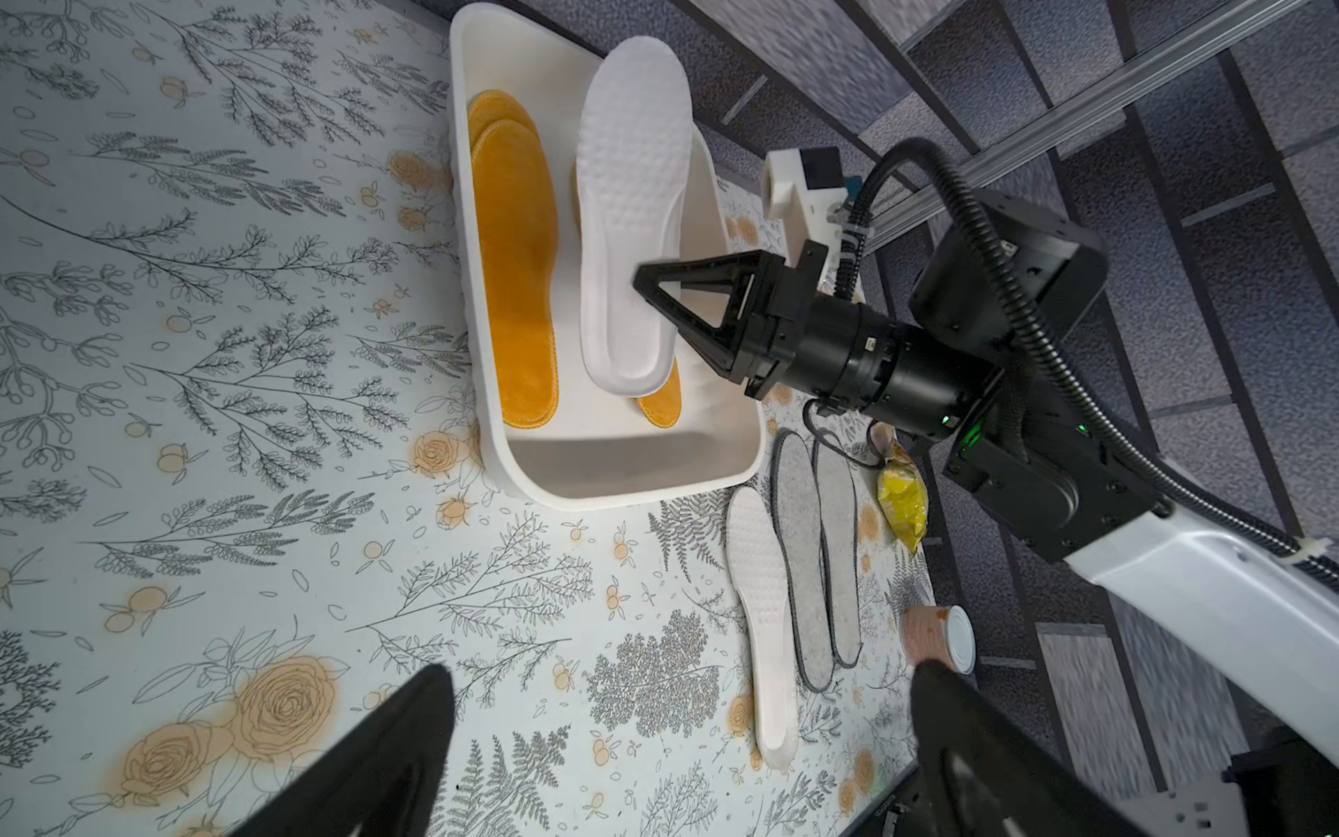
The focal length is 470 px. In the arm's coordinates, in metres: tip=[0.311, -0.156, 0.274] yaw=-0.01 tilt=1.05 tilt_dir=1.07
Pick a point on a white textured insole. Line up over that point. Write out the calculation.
White textured insole: at (634, 141)
Where the gripper would land: (401, 648)
Offset right in the image ≈ 0.047 m
Offset up in the image ≈ 0.278 m
Image right, in the arm's axes = (cos(yaw), sin(yaw)) = (cos(-0.01), sin(-0.01)) = (1.000, -0.010)
Image up, in the arm's axes = (-sin(yaw), cos(yaw)) = (0.010, 1.000)
Move = offset right × image right + offset up × image up = 0.047 × (1.000, -0.010) + 0.278 × (0.010, 1.000) = (0.050, 0.278) m
New position = tip + move = (0.311, -0.156) + (0.050, 0.278) = (0.361, 0.122) m
Length of the move = √(0.050² + 0.278²) = 0.282 m
Lined up before the move (within 0.02 m)? 0.282 ≥ 0.02, so no
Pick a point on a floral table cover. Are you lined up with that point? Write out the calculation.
Floral table cover: at (267, 538)
Where the gripper would land: (401, 648)
Offset right in the image ≈ -0.075 m
Offset up in the image ≈ 0.051 m
Image right, in the arm's axes = (cos(yaw), sin(yaw)) = (cos(-0.01), sin(-0.01)) = (1.000, -0.010)
Image up, in the arm's axes = (-sin(yaw), cos(yaw)) = (0.010, 1.000)
Move = offset right × image right + offset up × image up = -0.075 × (1.000, -0.010) + 0.051 × (0.010, 1.000) = (-0.074, 0.052) m
New position = tip + move = (0.311, -0.156) + (-0.074, 0.052) = (0.237, -0.104) m
Length of the move = √((-0.074)² + 0.052²) = 0.090 m
Lined up (within 0.02 m)? 0.090 ≥ 0.02, so no
